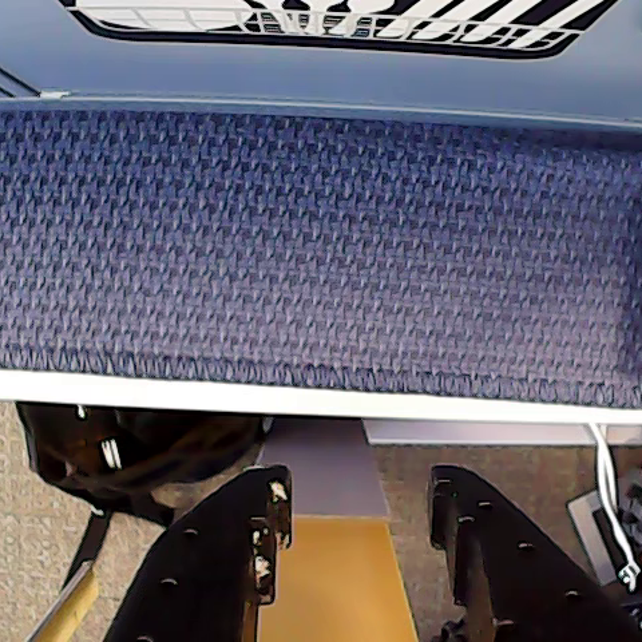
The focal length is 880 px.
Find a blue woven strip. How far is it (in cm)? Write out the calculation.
Position in the image: (349, 254)
Endpoints: (311, 385), (325, 121)
Size in the image = √((325 − 311)² + (385 − 121)²) = 264 px
True size ≈ 7.7 cm
Depth = focal length × true size ÷ size in the image = 880 × 7.7 ÷ 264 = 25.7 cm
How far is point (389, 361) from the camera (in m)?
0.26
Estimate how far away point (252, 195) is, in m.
0.25
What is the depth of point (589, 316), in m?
0.26
